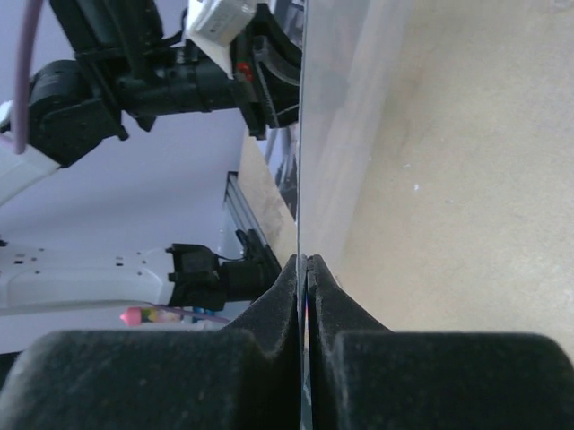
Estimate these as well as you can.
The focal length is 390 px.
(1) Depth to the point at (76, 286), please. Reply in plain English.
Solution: 18.7 inches from the camera.
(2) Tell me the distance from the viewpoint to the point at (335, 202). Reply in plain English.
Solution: About 15.8 inches.
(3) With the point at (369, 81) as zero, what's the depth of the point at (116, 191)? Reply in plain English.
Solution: Around 16.6 inches deeper.
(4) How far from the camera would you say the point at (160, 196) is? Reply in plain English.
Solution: Maybe 32.0 inches.
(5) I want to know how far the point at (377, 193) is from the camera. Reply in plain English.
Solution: That's 13.7 inches.
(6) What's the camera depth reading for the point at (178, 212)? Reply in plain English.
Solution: I'd say 33.3 inches.
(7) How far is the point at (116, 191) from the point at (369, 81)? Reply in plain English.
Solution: Close to 23.2 inches.
